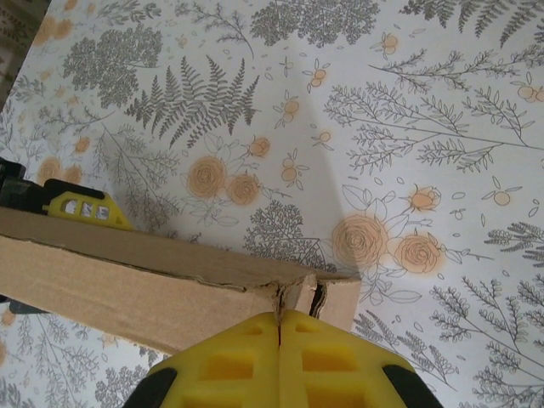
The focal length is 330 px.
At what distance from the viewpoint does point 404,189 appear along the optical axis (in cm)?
24.1

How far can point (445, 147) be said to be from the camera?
0.780 ft

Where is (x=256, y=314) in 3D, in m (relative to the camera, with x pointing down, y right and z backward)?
(0.029, -0.005, -0.088)

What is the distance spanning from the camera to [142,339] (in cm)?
11.3

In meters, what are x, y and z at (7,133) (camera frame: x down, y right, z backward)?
(-0.093, -0.351, -0.431)

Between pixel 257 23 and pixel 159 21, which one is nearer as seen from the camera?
pixel 257 23

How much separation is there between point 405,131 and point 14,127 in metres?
0.475

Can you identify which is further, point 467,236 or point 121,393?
point 121,393

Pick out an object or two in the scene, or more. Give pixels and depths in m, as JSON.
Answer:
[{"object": "box", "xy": [145, 280], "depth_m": 0.112}]

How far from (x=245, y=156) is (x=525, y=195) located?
21.0 cm

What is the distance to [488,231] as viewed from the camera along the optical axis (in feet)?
0.712

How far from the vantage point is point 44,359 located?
0.326 metres

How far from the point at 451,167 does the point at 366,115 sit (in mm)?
75

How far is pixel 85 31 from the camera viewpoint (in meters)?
0.420

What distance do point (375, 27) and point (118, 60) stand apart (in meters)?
0.288

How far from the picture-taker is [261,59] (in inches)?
12.27

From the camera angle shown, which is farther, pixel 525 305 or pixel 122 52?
pixel 122 52

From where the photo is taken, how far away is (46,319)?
0.337 m
